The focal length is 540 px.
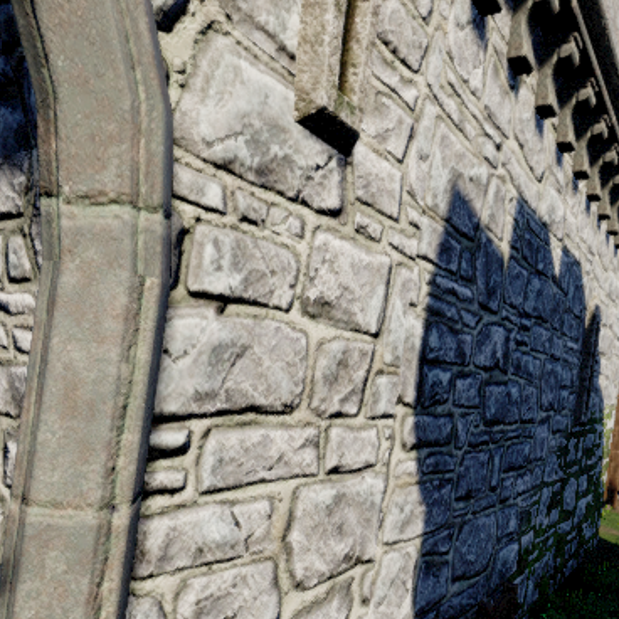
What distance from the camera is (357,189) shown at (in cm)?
374

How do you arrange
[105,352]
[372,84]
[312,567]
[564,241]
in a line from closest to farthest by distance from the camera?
1. [105,352]
2. [312,567]
3. [372,84]
4. [564,241]

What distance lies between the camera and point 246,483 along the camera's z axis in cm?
306

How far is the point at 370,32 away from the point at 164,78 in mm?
1641

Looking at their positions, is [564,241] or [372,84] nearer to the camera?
[372,84]

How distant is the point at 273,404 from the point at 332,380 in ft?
1.84

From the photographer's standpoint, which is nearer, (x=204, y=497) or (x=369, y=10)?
(x=204, y=497)

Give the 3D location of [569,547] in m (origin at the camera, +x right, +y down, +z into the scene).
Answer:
(5.39, 4.94, 10.08)

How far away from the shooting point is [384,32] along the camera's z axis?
12.8 ft

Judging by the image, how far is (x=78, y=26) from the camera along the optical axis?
2167mm

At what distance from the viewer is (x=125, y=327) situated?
7.32 ft

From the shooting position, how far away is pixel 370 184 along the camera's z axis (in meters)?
3.86

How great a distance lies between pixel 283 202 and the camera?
321 cm

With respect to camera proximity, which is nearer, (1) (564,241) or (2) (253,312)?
(2) (253,312)

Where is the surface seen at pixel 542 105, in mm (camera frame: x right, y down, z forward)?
(2762, -2401, 6340)

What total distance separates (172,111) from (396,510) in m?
3.44

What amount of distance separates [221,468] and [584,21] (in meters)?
6.67

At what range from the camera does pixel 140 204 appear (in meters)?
2.28

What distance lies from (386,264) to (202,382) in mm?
1812

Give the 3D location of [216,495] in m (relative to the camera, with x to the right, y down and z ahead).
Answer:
(-0.49, 1.00, 2.90)

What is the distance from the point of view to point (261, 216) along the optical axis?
10.1 feet

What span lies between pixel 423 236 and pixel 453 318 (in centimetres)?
99

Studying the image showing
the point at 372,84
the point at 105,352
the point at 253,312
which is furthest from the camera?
the point at 372,84
